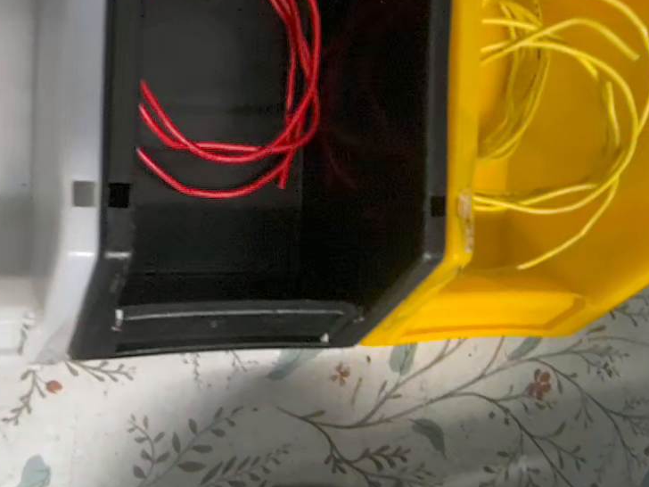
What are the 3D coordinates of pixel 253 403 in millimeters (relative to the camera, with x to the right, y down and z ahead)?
(-34, 67, 278)

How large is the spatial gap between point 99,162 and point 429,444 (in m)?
0.238

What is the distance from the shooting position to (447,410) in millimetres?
340

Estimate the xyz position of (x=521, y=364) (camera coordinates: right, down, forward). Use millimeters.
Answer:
(97, 58, 366)

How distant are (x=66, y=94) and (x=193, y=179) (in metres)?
0.099

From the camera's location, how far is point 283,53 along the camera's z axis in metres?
0.270

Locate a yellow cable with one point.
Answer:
(579, 96)

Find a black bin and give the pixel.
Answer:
(227, 300)

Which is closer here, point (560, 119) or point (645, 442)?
point (560, 119)

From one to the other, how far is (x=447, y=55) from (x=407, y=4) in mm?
24

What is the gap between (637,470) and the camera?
1.376 ft

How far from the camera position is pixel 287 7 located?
0.860ft

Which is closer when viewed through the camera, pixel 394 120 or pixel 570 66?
pixel 394 120

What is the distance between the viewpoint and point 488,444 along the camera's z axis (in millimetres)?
356

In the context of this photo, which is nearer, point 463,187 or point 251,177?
point 463,187

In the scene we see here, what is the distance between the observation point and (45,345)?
18.6 cm

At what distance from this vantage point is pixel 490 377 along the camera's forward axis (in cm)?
35.4

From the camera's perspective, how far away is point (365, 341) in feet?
0.867

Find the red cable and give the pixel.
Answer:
[227,50]
